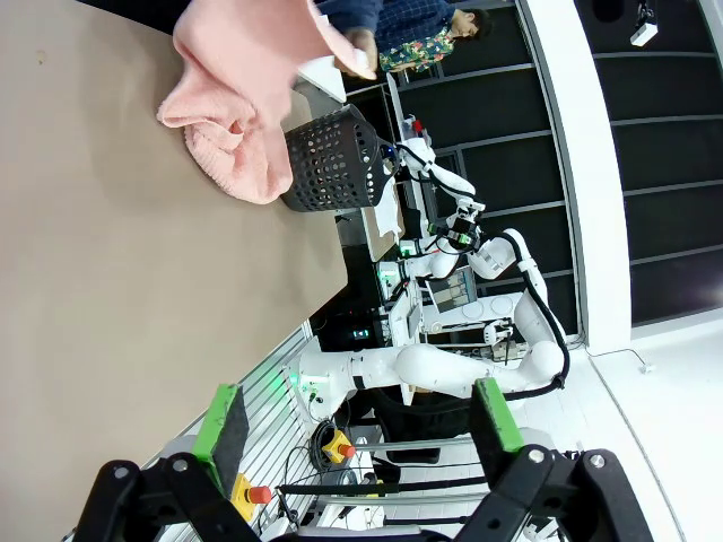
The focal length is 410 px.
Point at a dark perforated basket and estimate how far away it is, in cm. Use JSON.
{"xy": [334, 155], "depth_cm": 79.7}
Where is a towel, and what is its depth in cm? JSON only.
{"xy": [242, 129], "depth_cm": 67.3}
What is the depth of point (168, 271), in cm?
51.7
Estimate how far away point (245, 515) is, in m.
0.655
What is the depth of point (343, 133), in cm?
78.3
